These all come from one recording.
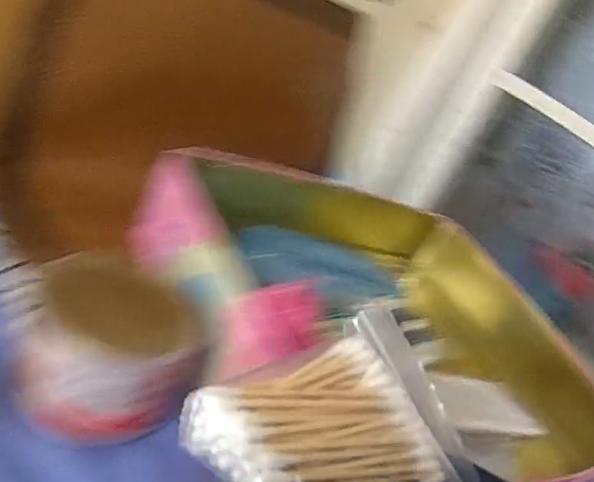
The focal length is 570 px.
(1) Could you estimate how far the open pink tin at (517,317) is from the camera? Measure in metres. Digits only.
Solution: 0.48
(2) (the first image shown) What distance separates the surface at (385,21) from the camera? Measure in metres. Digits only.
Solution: 0.63
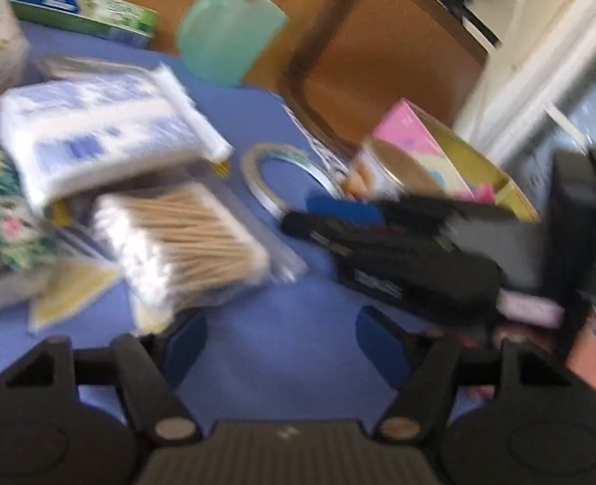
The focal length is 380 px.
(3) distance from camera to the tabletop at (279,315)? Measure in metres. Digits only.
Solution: 0.20
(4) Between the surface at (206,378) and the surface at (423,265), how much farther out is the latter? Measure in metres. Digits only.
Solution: 0.03
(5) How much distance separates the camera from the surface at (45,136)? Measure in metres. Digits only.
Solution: 0.13
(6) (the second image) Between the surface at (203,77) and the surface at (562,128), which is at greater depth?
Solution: surface at (562,128)
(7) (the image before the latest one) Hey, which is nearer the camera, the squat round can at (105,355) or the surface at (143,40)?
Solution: squat round can at (105,355)
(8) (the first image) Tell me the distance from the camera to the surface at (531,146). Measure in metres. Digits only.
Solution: 0.63
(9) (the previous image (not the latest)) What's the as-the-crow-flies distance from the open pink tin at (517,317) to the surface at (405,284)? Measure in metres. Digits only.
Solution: 0.13
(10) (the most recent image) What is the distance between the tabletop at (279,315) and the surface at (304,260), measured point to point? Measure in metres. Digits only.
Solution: 0.05
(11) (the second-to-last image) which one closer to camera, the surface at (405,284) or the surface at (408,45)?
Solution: surface at (405,284)
